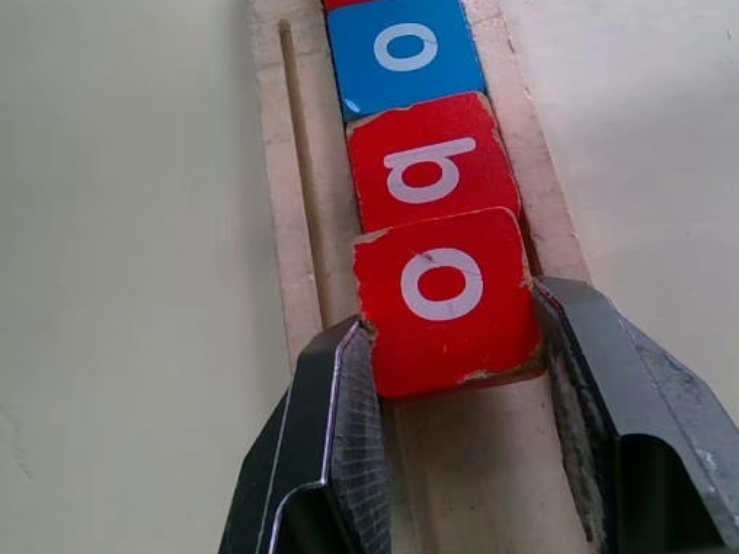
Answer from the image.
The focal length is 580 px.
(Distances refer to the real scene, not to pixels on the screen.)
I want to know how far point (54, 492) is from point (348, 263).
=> 72 millimeters
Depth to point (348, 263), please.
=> 114 millimeters
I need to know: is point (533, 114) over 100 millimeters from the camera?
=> yes
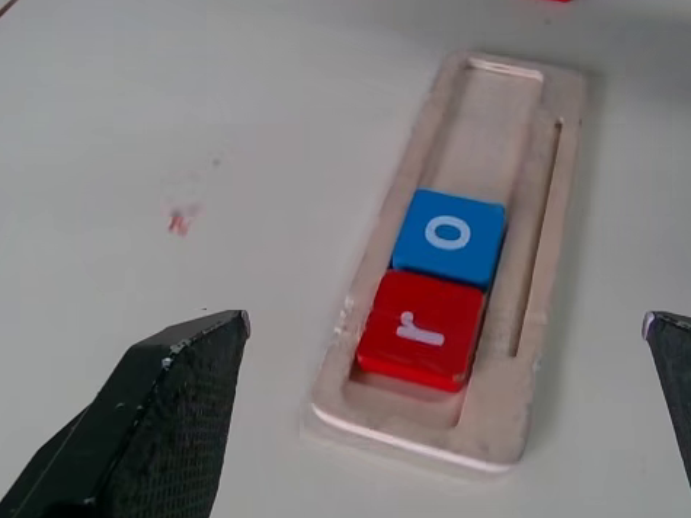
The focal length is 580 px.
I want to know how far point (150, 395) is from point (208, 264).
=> 118 millimeters
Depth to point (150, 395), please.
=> 68 millimeters
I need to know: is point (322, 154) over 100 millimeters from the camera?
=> yes
